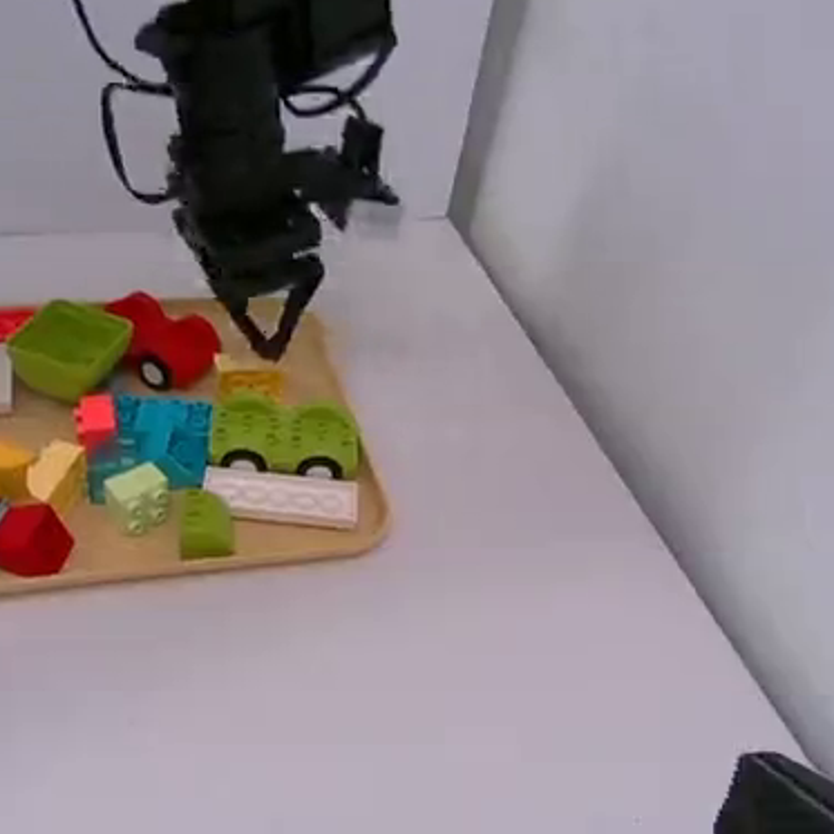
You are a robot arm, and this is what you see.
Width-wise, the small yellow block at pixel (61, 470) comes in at 1.4 inches.
